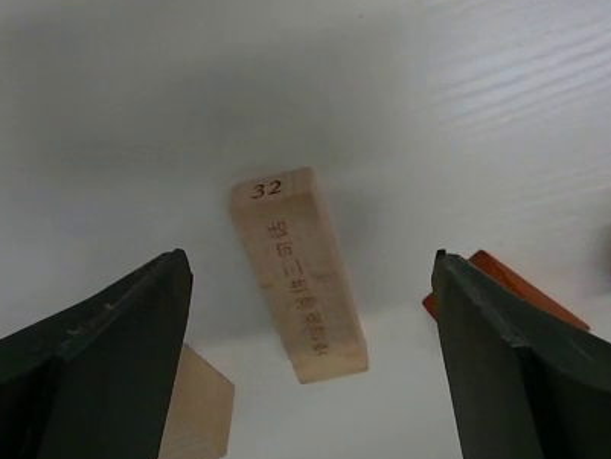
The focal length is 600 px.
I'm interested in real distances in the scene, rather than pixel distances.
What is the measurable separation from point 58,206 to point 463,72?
12.6 cm

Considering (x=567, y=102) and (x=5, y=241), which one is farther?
(x=5, y=241)

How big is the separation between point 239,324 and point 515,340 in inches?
5.39

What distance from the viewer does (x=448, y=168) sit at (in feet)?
0.580

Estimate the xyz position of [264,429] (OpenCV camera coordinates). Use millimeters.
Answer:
(-16, 79, 242)

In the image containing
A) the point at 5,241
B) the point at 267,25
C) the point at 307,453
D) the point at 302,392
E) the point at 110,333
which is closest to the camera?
the point at 110,333

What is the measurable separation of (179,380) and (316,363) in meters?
0.046

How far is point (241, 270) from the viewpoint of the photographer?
0.651 feet

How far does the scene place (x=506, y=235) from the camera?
0.625ft

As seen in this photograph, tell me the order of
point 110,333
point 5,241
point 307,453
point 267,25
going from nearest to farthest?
1. point 110,333
2. point 267,25
3. point 5,241
4. point 307,453

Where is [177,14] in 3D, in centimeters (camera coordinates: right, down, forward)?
(-3.3, -5.5, 15.2)

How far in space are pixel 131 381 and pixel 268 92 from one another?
86mm

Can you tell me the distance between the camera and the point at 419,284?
202 millimetres

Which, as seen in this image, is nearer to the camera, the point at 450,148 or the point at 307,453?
the point at 450,148

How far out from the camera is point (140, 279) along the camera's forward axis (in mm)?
124

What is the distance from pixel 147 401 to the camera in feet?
0.396

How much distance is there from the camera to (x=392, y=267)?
19.8 cm

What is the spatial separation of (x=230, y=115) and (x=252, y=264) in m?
0.045

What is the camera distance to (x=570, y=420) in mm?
62

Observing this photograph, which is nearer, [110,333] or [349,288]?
[110,333]

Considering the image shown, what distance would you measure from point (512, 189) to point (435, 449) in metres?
0.125

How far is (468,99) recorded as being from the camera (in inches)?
6.48

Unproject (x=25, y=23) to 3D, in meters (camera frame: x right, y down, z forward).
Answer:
(-0.072, -0.053, 0.154)
